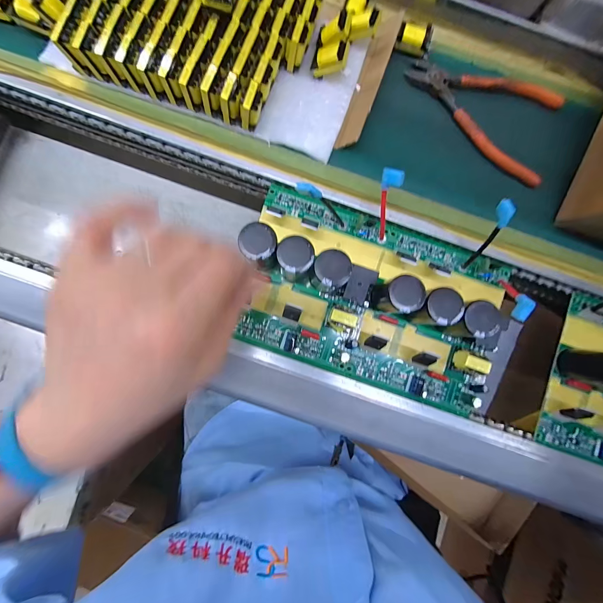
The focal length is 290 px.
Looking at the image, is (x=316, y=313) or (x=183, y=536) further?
(x=316, y=313)

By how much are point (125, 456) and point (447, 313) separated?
0.733 metres

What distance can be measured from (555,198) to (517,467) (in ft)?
0.816

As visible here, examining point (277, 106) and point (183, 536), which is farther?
point (277, 106)

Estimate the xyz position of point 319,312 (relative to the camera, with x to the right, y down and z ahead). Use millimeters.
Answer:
(17, 10, 268)

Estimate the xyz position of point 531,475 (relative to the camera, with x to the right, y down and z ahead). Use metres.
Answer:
(0.207, 0.157, 0.260)

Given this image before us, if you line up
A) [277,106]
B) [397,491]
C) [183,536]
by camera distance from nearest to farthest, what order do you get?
[183,536]
[277,106]
[397,491]

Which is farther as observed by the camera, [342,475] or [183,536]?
[342,475]

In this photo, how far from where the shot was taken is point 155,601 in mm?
147

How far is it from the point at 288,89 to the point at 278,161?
0.208ft

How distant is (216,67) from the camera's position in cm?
22.6

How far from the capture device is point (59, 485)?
18.73 inches

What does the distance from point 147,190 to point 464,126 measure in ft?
1.204

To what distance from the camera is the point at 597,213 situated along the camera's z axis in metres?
0.229

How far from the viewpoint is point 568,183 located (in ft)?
0.873

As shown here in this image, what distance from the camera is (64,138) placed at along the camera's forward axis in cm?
37.7

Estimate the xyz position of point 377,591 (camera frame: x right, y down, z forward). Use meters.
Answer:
(0.045, 0.170, 0.170)

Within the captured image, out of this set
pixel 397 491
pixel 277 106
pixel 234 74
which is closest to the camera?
pixel 234 74

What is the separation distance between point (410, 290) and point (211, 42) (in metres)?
0.254

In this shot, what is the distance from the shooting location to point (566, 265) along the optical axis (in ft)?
0.877

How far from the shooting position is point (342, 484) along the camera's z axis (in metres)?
0.263

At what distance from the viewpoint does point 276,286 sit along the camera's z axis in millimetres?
268

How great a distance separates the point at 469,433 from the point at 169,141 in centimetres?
38.3
